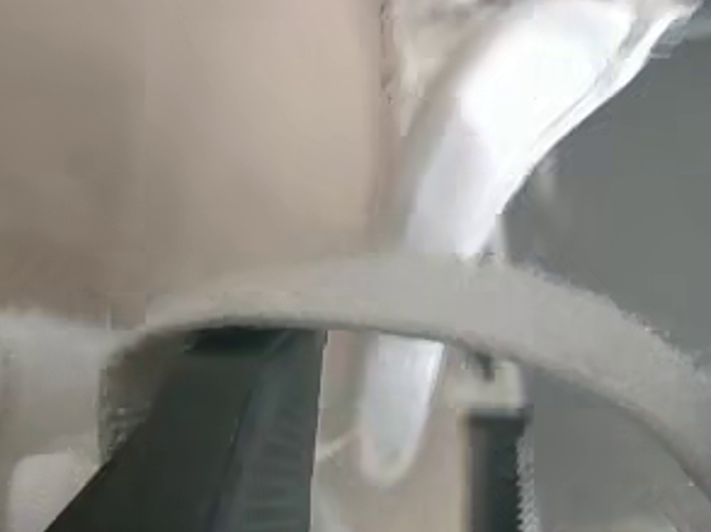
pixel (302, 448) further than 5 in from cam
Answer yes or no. no
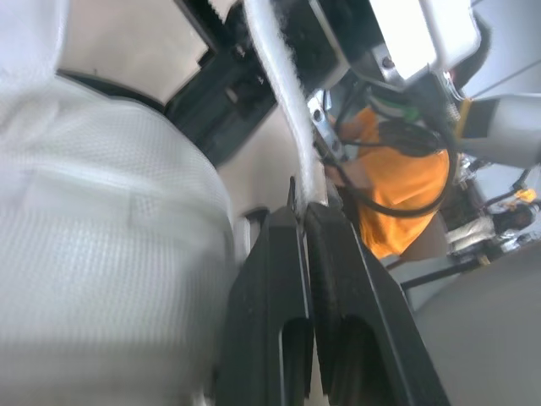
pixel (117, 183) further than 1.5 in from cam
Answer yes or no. yes
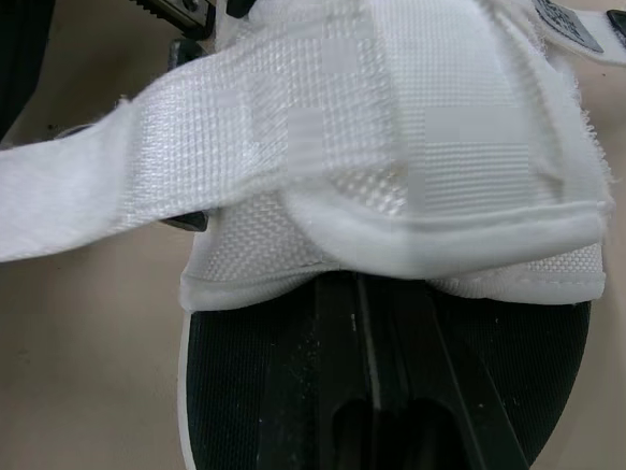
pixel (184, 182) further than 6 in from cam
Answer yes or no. no
